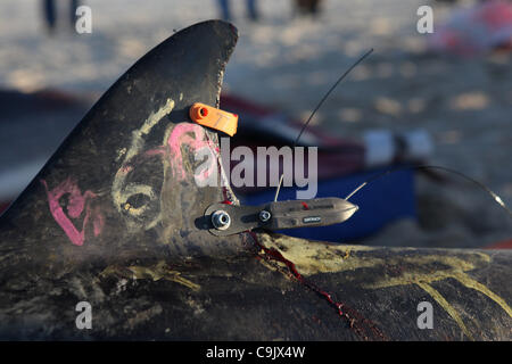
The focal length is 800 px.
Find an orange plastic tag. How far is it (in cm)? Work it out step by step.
Pixel: (214, 118)
Endpoints: (190, 108), (236, 126)
Apparent span = √((236 - 190)² + (126 - 108)²) = 49 px
Actual span ≈ 4.2 cm
Depth = focal length × actual span / apparent span = 800 × 4.2 / 49 = 68.6 cm
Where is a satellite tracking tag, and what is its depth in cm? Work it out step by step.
Pixel: (278, 215)
Endpoints: (206, 221), (356, 209)
Apparent span = √((356 - 206)² + (221 - 209)²) = 150 px
Actual span ≈ 13.1 cm
Depth = focal length × actual span / apparent span = 800 × 13.1 / 150 = 69.9 cm
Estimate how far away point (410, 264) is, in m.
0.722
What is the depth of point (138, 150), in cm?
67.7
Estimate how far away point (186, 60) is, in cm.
68.5
